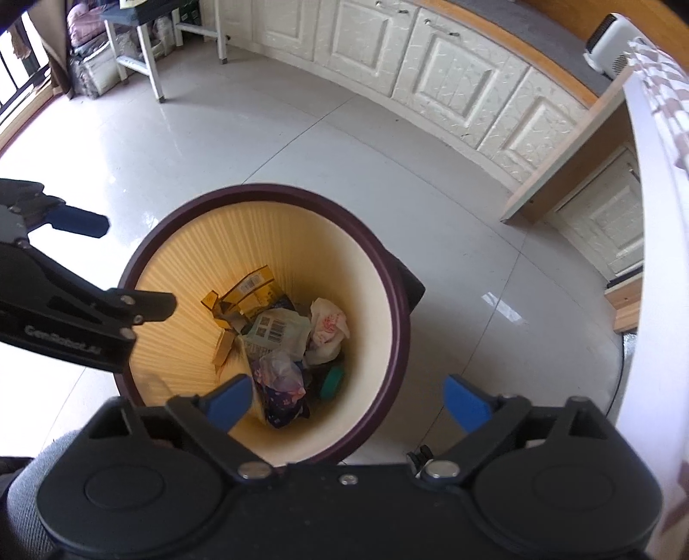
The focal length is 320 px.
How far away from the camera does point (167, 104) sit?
910mm

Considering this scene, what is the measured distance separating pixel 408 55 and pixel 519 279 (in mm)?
776

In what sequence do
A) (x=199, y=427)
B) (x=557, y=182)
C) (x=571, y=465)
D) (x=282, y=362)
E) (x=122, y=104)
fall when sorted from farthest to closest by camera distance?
1. (x=122, y=104)
2. (x=557, y=182)
3. (x=282, y=362)
4. (x=199, y=427)
5. (x=571, y=465)

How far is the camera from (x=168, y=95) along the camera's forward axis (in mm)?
927

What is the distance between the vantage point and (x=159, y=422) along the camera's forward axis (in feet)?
0.24

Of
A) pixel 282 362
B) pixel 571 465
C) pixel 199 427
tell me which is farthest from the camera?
pixel 282 362

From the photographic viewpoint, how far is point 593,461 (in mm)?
48

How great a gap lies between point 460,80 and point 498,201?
0.42 meters

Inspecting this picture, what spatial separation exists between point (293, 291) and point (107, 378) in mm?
606

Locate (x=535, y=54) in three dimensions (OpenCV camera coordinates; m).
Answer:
(0.455, -0.608, 0.521)

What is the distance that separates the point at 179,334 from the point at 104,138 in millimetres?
1114

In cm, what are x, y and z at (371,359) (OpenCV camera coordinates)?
(1.9, 5.6, 29.8)

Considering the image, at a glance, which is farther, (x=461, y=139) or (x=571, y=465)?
(x=461, y=139)

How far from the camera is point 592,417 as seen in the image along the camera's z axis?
0.223 ft

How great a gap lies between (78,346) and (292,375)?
0.26 m

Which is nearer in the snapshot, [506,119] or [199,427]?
[199,427]

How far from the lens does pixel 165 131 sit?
2.851ft

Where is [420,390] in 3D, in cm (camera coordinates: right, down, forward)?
(16.5, 22.0, 73.8)

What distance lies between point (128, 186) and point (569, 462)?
112.7 centimetres

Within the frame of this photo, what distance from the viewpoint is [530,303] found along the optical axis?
0.86 metres

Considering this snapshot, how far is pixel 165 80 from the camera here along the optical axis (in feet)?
3.13

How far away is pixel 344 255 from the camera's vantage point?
297mm

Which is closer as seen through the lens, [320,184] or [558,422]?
[558,422]
